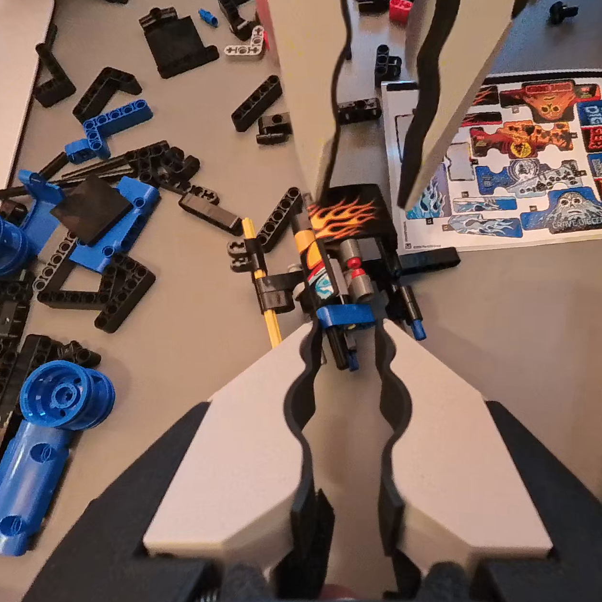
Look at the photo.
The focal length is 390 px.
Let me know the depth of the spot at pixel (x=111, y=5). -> From the viewpoint of this photo, the spot at pixel (x=111, y=5) is 31.7cm away.
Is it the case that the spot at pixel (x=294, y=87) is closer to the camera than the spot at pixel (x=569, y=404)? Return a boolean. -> true
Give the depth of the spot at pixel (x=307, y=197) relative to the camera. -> The depth of the spot at pixel (x=307, y=197) is 16.1cm.
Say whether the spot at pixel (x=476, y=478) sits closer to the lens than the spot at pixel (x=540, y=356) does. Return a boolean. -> true
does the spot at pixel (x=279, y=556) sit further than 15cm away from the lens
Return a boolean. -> false
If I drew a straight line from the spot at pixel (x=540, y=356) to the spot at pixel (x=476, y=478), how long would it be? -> The distance separating the spot at pixel (x=540, y=356) and the spot at pixel (x=476, y=478) is roughly 13.3cm.
